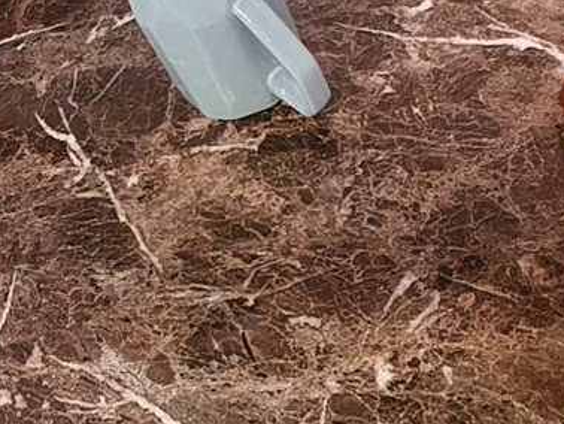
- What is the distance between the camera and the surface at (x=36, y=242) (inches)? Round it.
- The depth is 12 inches.
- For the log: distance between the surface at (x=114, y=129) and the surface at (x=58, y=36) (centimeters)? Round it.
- Estimated: 12 centimeters.
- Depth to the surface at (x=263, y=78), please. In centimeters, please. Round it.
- The camera is 27 centimeters from the surface at (x=263, y=78).
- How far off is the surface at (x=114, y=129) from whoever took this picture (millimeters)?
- The depth is 322 millimeters.
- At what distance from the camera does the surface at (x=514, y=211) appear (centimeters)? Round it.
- Roughly 25 centimeters from the viewpoint.
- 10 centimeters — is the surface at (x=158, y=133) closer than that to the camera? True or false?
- false
